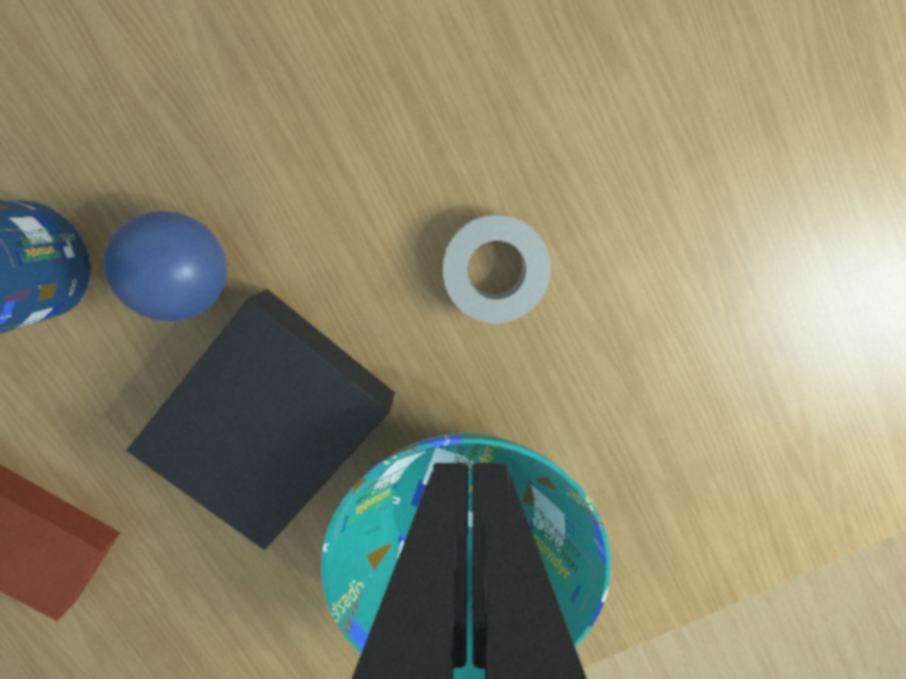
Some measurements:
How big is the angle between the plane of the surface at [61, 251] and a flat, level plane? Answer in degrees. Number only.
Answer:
90
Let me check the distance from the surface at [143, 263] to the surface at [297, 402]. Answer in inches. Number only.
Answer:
4.0
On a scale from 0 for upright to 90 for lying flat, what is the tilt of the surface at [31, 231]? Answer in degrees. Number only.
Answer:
0
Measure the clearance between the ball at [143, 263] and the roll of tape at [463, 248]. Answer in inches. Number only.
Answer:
4.5
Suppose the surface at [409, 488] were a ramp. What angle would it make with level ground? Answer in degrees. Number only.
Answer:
0
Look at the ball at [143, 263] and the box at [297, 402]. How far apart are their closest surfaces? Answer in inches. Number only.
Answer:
0.5
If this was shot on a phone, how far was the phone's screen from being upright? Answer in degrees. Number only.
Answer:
76
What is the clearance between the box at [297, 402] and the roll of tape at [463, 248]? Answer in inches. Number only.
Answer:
2.6
